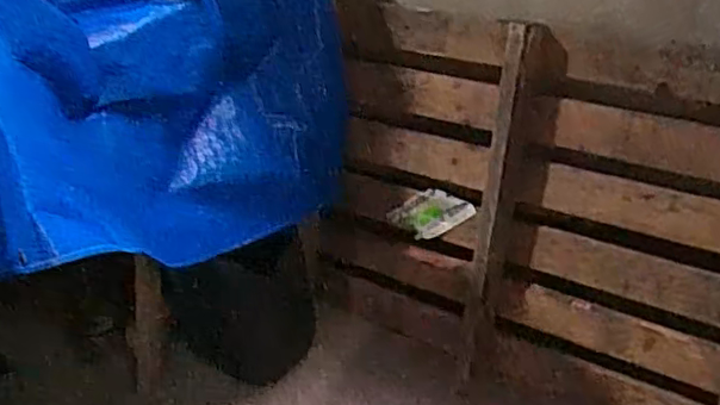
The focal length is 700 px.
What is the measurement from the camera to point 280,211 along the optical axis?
132.0 cm

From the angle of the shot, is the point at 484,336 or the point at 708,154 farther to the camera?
the point at 484,336

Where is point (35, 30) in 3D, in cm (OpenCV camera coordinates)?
(-40.2, -21.3, 86.4)

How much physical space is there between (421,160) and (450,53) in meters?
0.226

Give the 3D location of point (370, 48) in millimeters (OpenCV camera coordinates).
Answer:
(20, -307, 1389)

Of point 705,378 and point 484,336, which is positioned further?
point 484,336

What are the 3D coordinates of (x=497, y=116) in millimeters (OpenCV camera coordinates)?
(256, -161, 1301)

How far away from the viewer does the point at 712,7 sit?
1153mm

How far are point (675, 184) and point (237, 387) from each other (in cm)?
93.5

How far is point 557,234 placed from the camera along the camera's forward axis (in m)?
1.314

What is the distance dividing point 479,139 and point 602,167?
23.0 centimetres

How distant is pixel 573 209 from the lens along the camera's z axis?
128.4 centimetres

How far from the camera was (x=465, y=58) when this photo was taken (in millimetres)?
1277

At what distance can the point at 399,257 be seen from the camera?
4.832ft

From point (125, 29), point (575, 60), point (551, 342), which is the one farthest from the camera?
point (551, 342)

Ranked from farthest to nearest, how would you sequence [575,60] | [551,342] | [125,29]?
1. [551,342]
2. [575,60]
3. [125,29]

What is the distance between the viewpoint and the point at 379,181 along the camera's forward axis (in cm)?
147.2

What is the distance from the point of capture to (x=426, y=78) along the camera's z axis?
4.422ft

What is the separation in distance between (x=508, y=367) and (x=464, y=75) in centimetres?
59.1

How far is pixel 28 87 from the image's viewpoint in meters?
0.864

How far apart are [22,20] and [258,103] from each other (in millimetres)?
479

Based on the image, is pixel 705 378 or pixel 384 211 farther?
pixel 384 211

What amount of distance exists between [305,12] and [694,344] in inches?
35.31
